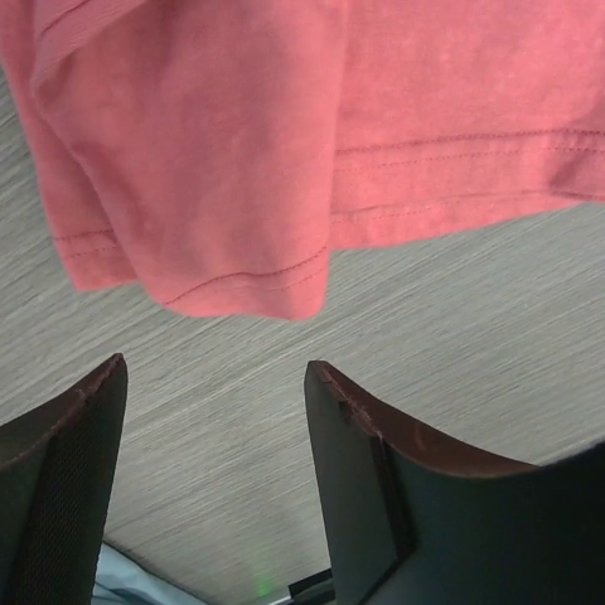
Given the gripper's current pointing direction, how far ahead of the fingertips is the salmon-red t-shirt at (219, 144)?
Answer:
Approx. 3.8 centimeters.
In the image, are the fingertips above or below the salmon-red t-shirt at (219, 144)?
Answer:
Below.
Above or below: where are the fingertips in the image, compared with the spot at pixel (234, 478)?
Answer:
Above.
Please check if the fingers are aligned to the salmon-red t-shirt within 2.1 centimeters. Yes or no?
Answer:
No.
